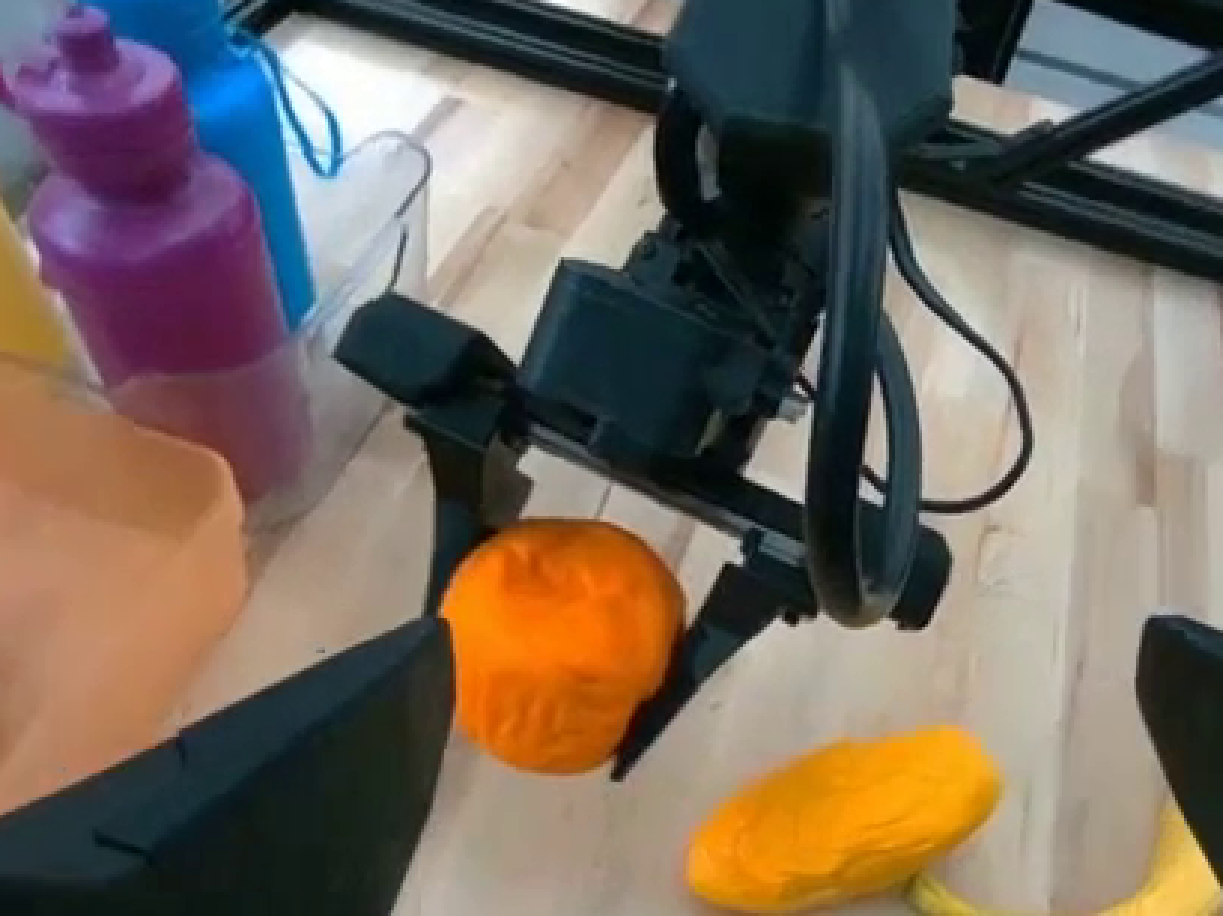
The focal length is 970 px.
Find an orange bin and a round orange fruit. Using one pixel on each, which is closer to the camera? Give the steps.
Orange bin: pixel (34, 535), depth: about 39.7 cm
Round orange fruit: pixel (553, 642), depth: about 26.2 cm
Compare the depths: 26.2 < 39.7
Answer: round orange fruit
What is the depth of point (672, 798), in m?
0.370
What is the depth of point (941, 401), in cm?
52.9
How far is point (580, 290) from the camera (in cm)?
22.1
